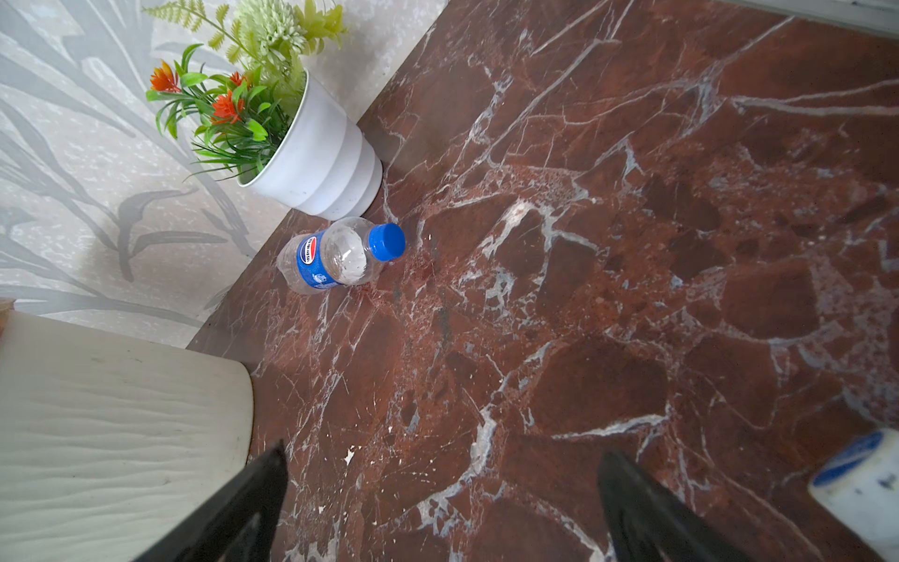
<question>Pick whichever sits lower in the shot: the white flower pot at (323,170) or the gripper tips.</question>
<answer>The gripper tips</answer>
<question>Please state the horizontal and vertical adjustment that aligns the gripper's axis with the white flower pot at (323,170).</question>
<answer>4.3 in to the left; 1.6 in up</answer>
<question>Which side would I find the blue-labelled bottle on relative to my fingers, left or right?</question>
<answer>Left</answer>
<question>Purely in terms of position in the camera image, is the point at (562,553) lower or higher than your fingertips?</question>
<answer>Lower</answer>
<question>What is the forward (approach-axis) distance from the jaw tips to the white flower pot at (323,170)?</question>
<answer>About 10.5 in</answer>
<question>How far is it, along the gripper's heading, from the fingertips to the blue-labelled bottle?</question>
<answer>About 8.3 in</answer>
